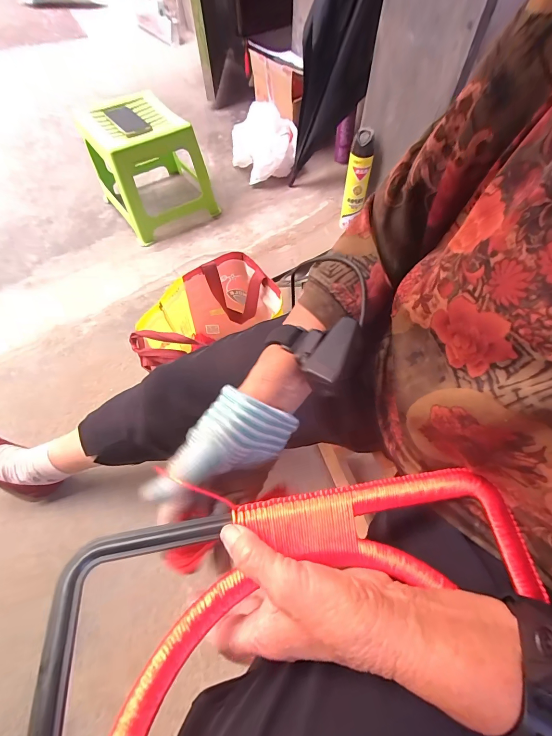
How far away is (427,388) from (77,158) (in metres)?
1.657

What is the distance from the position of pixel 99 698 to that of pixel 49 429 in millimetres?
514

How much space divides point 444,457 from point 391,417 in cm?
5.4

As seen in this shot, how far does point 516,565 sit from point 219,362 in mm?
361

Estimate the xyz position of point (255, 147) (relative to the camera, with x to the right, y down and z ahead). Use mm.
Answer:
(-68, -786, 1157)

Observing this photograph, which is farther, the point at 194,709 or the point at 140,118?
the point at 140,118

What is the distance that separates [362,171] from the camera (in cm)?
88.5

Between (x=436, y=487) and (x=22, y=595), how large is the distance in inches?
29.23

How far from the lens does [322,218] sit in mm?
1089

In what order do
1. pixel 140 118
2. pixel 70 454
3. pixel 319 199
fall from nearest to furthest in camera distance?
pixel 70 454
pixel 140 118
pixel 319 199

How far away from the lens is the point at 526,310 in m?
0.171

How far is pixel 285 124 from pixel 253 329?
1.041 m

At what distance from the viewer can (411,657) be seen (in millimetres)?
168

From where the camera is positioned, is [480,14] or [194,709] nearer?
[194,709]

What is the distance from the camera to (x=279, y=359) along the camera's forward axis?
0.957ft

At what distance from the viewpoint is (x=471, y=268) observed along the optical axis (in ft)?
0.652

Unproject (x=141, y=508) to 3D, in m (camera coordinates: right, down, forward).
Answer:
(-0.261, 0.274, 0.646)

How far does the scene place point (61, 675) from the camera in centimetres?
19.7

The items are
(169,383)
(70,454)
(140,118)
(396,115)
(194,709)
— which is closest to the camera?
(194,709)

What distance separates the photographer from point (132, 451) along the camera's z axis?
539 millimetres

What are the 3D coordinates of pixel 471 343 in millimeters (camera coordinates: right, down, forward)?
(130, -16, 206)

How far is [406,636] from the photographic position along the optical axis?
0.564ft
